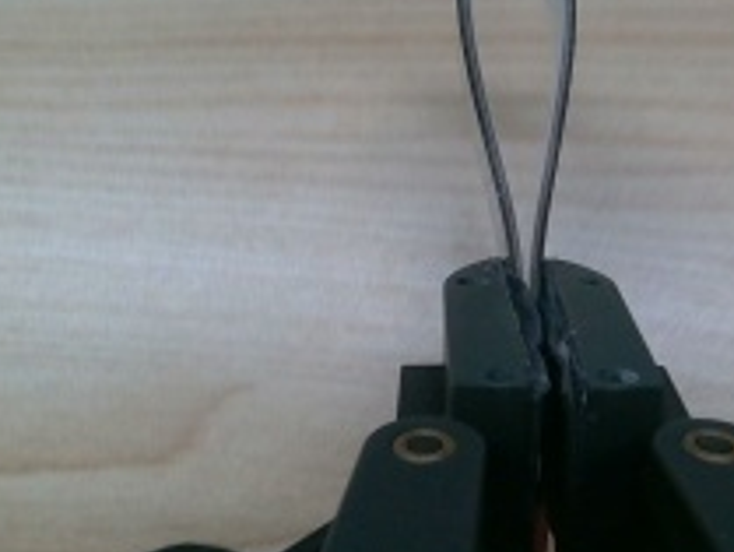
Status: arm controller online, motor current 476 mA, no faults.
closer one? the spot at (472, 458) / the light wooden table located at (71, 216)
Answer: spot at (472, 458)
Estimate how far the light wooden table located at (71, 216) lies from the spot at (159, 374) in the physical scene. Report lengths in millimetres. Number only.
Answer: 33
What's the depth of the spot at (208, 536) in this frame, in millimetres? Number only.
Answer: 124
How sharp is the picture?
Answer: Somewhat blurry and low in detail.
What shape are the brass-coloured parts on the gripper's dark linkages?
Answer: They are round rings with a dark centre.
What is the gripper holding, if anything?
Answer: It is pinching a thin, dark, cord-like item whose two strands come together between the jaws.
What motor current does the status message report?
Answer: 476 mA
